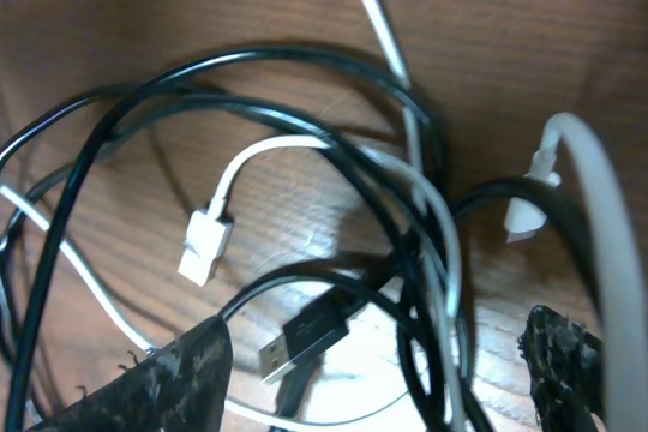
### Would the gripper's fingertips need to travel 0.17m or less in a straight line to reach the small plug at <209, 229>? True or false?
true

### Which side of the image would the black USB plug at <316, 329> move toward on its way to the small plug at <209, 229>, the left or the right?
left

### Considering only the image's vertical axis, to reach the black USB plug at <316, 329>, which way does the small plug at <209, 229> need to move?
down

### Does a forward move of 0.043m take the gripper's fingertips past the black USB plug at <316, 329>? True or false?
true

